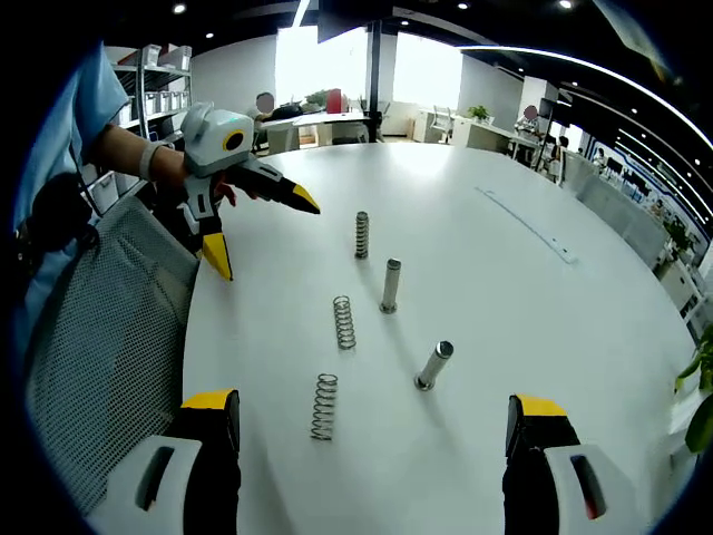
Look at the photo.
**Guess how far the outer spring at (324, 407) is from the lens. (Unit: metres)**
Around 0.161 metres.

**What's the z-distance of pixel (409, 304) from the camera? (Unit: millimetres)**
Around 239 millimetres.

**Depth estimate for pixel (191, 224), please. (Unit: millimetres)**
Around 180 millimetres.

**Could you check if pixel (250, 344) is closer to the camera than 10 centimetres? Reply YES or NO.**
NO.

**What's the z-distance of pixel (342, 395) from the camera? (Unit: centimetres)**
Around 17.1 centimetres.

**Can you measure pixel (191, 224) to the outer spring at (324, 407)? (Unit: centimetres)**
Around 20.8 centimetres.

